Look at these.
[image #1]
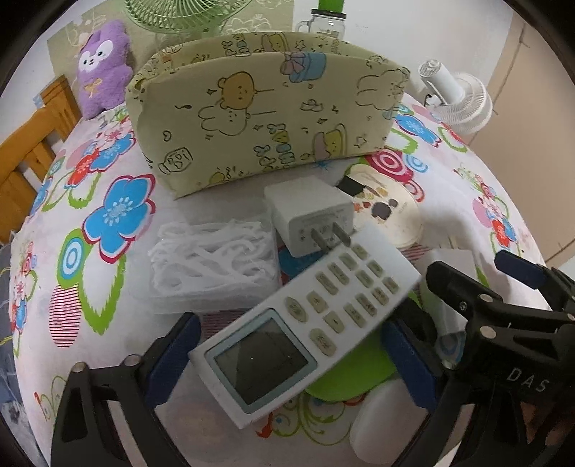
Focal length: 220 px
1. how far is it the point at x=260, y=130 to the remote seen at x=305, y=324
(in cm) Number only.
12.0
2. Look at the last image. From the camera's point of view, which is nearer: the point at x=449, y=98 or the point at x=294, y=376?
point at x=294, y=376
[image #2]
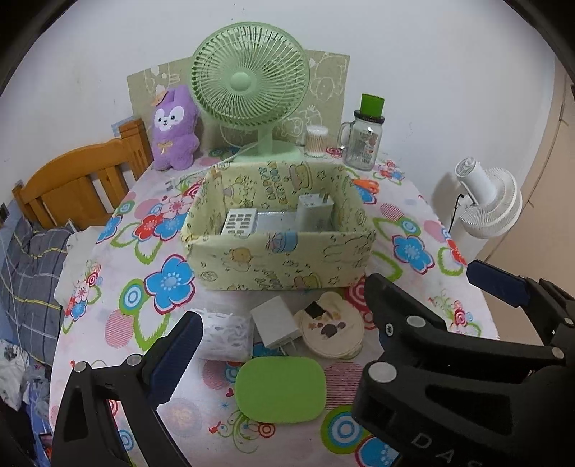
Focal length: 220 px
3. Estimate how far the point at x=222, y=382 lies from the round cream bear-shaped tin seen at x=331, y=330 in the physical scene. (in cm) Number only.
13.4
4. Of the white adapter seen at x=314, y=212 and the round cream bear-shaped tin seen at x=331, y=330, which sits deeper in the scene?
white adapter
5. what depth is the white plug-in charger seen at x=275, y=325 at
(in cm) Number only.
22.1
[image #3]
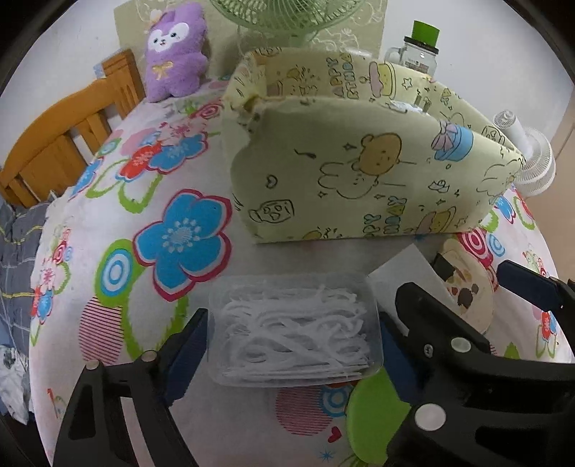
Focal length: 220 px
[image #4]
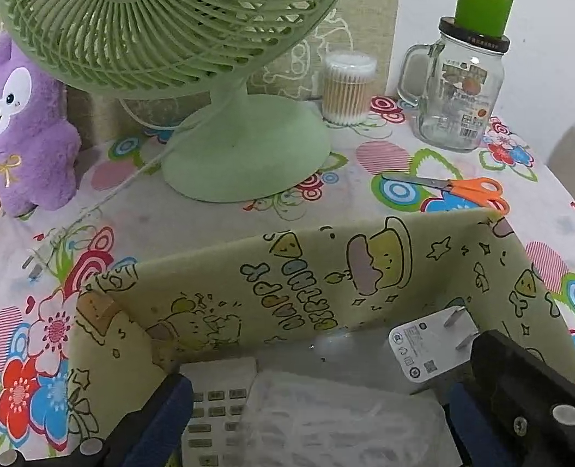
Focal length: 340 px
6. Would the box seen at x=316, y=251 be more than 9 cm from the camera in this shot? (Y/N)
Y
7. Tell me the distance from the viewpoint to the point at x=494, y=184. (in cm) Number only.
30.3
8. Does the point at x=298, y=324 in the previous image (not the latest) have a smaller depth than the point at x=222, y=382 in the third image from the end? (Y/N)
Y
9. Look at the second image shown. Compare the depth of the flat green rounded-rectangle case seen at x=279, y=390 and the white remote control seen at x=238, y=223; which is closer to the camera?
flat green rounded-rectangle case
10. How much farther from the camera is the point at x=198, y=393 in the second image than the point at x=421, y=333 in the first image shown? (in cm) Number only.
8.5
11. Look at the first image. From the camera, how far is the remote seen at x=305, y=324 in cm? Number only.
9.6
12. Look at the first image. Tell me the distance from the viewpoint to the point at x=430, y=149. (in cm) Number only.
22.4
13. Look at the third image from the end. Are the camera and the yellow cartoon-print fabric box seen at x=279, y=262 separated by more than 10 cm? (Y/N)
Y
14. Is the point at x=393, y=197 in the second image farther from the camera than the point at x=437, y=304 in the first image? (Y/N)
Y
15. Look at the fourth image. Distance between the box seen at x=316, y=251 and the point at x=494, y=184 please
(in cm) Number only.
26.9
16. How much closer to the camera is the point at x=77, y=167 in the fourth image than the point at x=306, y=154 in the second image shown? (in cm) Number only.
18.3
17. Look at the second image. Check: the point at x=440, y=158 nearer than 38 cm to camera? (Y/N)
N
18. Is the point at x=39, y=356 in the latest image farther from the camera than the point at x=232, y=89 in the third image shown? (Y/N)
Y
